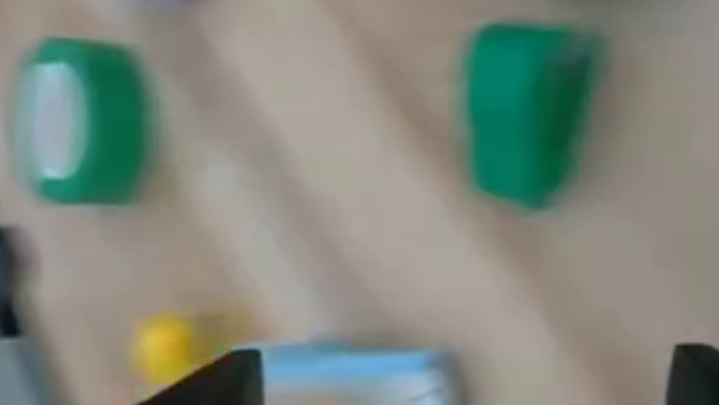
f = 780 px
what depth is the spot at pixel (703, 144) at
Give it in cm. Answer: 15.4 cm or so.
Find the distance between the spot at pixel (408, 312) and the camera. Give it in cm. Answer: Maybe 20.8 cm.
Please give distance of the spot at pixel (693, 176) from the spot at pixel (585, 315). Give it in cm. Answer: Best guess: 3.9 cm.
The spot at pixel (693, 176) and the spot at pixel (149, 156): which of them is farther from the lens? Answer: The spot at pixel (149, 156) is the farther one.
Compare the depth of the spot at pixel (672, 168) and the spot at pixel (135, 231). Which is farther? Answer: That would be the spot at pixel (135, 231).
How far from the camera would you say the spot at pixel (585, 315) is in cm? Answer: About 17.2 cm.
